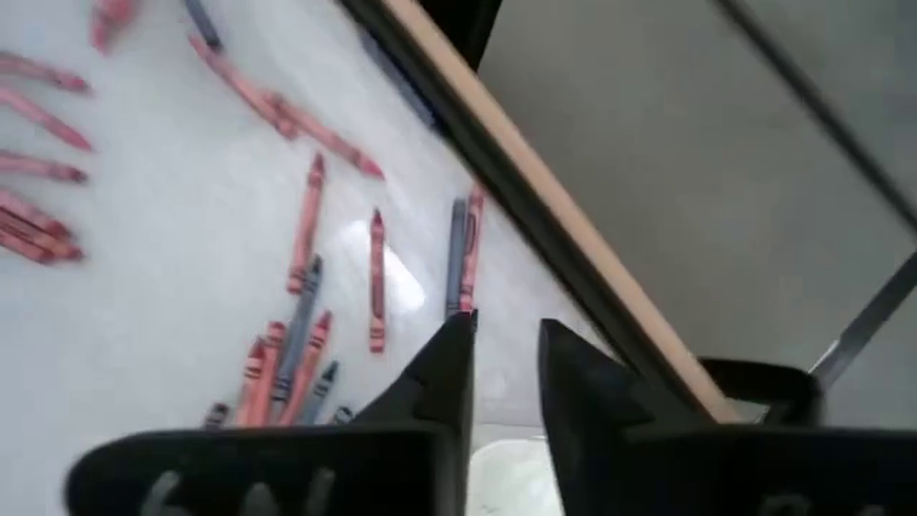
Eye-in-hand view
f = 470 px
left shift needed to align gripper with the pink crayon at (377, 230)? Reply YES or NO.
YES

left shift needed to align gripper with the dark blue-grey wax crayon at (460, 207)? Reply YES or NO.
YES

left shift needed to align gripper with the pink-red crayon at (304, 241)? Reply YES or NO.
YES

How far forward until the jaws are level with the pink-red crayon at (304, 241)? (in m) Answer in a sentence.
The along-axis distance from the fingertips to the pink-red crayon at (304, 241) works out to 0.179 m.

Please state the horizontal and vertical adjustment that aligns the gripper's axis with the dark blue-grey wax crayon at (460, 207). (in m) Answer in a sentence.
To line the gripper up with the dark blue-grey wax crayon at (460, 207) in its own frame, it should move 0.012 m left and 0.020 m down.

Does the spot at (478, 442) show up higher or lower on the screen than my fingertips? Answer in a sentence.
In the image, the spot at (478, 442) appears lower than the fingertips.

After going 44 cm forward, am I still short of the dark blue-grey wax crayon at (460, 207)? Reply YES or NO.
NO

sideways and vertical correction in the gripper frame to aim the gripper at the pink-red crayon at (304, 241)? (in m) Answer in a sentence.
The alignment correction needed for the pink-red crayon at (304, 241) in gripper coordinates is 0.109 m left and 0.035 m down.

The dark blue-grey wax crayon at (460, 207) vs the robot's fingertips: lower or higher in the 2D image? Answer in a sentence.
The dark blue-grey wax crayon at (460, 207) is higher in the 2D image.

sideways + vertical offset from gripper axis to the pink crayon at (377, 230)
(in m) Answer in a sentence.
Aligning the claw with the pink crayon at (377, 230) in the end effector's frame takes 0.065 m left and 0.031 m down.

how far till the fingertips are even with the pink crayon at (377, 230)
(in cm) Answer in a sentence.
The approach depth from the fingertips to the pink crayon at (377, 230) is about 19.0 cm.

